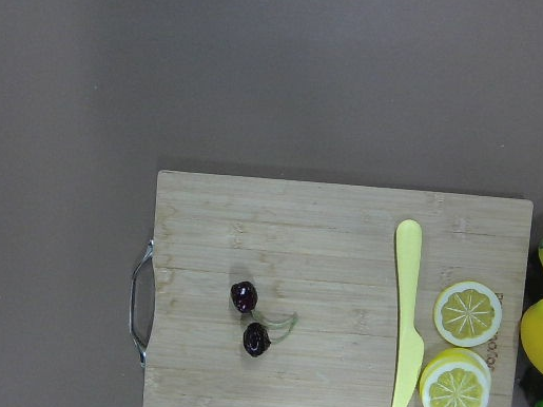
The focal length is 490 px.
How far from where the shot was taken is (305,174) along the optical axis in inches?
17.37

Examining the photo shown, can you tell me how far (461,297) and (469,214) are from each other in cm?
7.3

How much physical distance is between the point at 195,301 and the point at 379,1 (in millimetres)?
313

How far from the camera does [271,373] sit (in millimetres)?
439

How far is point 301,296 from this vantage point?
1.430ft

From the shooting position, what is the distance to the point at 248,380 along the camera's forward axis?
440mm

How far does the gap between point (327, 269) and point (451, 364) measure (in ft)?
0.432

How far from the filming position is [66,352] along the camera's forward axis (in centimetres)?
45.0

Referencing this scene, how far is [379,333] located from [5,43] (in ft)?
1.385

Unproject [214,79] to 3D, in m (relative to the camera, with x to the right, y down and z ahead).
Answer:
(-0.051, -0.111, 0.438)

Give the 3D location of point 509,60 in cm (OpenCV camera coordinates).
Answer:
(21.3, -12.8, 43.4)

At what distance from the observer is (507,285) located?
42.5 centimetres

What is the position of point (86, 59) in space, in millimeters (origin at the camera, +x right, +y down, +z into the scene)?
(-165, -129, 438)

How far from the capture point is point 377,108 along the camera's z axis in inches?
17.22

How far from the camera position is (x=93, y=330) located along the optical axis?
449 millimetres

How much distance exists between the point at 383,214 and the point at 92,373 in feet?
0.994

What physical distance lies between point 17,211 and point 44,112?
93 mm

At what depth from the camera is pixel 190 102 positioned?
43.9cm
